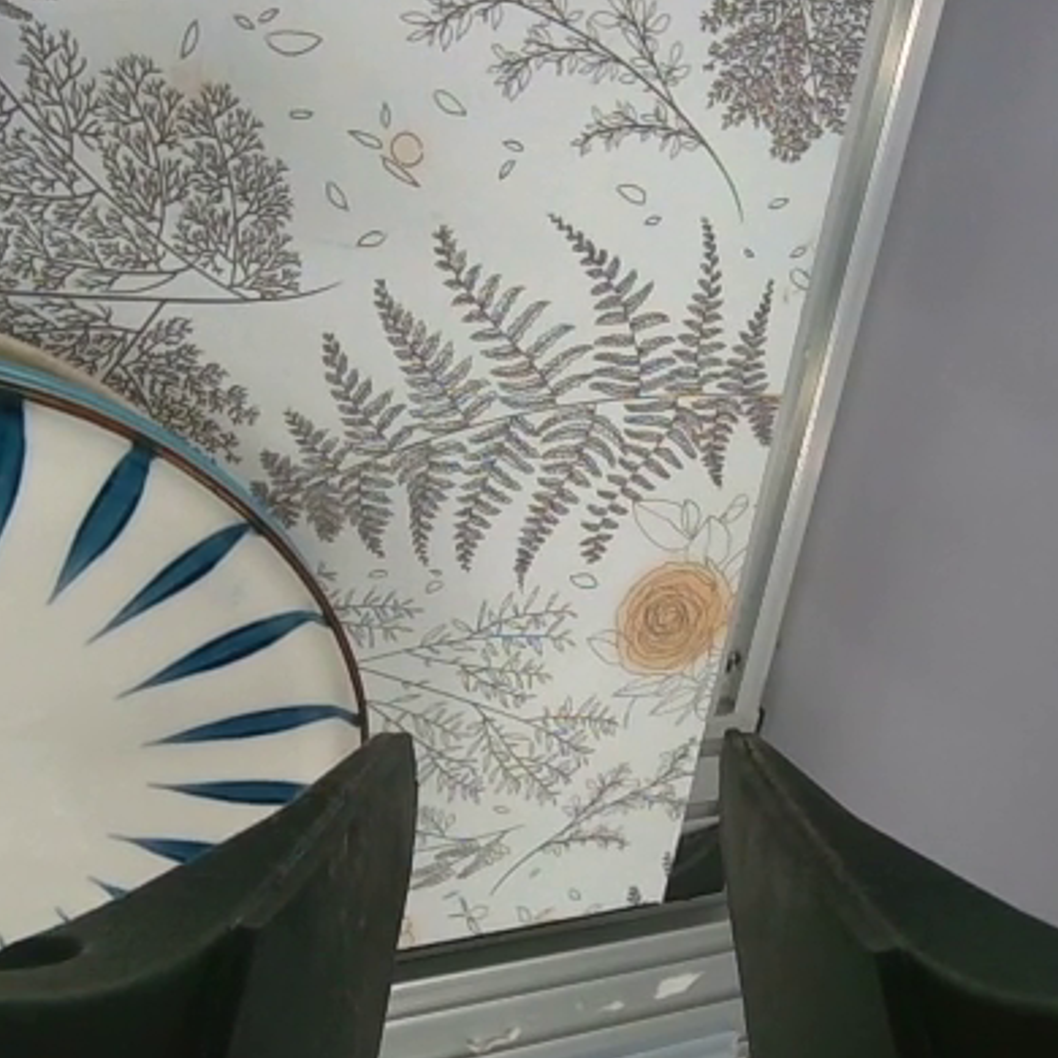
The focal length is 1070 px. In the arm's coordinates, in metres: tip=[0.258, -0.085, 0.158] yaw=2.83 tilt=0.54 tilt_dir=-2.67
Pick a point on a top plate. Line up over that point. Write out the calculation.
Top plate: at (23, 660)
Where the gripper would land: (345, 431)
Gap right in the picture ≈ -0.081 m
Gap up in the picture ≈ -0.035 m
Picture right, in the arm's axes = (cos(yaw), sin(yaw)) = (cos(2.83), sin(2.83)) = (-0.952, 0.307)
Picture up, in the arm's axes = (-sin(yaw), cos(yaw)) = (-0.307, -0.952)
Move = gap right · picture right + gap up · picture up = -0.081 · (-0.952, 0.307) + (-0.035) · (-0.307, -0.952) = (0.088, 0.008) m
Target = tip + move = (0.258, -0.085) + (0.088, 0.008) = (0.346, -0.077) m
Length of the move = √(0.088² + 0.008²) = 0.088 m
Already lined up (within 0.02 m)? 0.088 ≥ 0.02, so no
